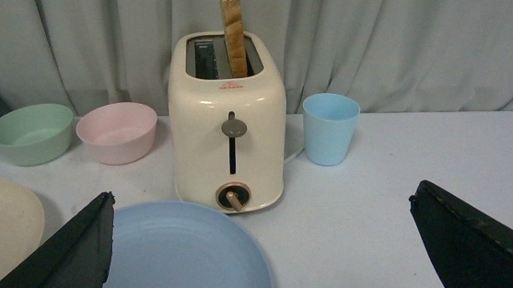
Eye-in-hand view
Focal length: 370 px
(1) How far ahead of the fingertips is the cream toaster at <227, 125>, measured along the gripper's pointing direction, in cm? Return JSON.
Solution: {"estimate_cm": 22.8}
